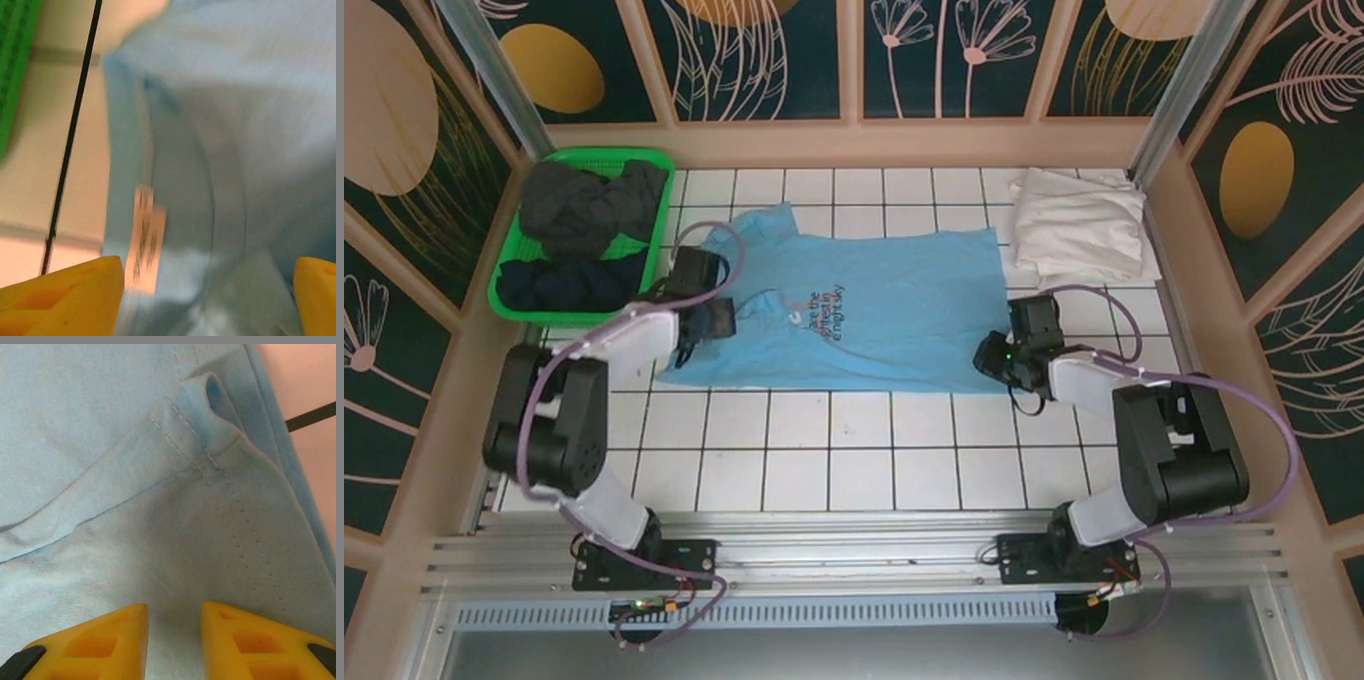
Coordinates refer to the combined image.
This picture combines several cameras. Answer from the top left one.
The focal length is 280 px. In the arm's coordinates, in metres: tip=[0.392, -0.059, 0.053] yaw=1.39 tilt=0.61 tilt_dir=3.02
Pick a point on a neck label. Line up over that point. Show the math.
Neck label: at (146, 237)
Spot straight below the gripper: (211, 251)
Offset right in the image ≈ -0.033 m
Offset up in the image ≈ 0.007 m
Image right, in the arm's axes = (cos(yaw), sin(yaw)) = (cos(1.39), sin(1.39)) = (0.180, 0.984)
Image up, in the arm's axes = (-sin(yaw), cos(yaw)) = (-0.984, 0.180)
Move = offset right · image right + offset up · image up = -0.033 · (0.180, 0.984) + 0.007 · (-0.984, 0.180) = (-0.013, -0.031) m
New position = tip + move = (0.392, -0.059) + (-0.013, -0.031) = (0.379, -0.090) m
Distance to move = √((-0.013)² + (-0.031)²) = 0.034 m
Lined up before moving (within 0.02 m)? 0.034 ≥ 0.02, so no
